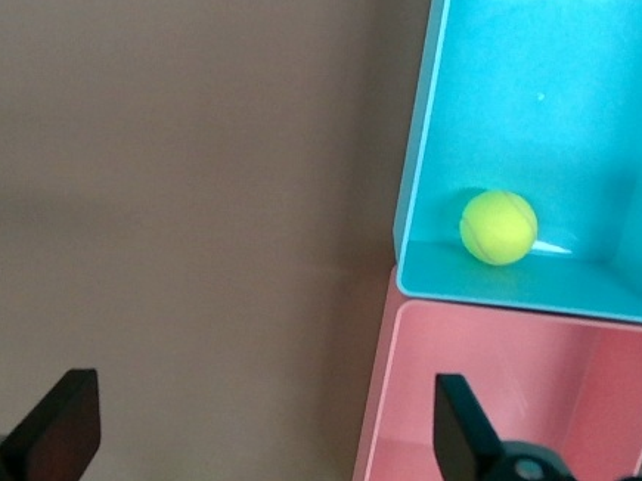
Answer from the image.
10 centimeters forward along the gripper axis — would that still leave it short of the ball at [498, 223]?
Yep
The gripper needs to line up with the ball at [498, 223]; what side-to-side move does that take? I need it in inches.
right 7.0
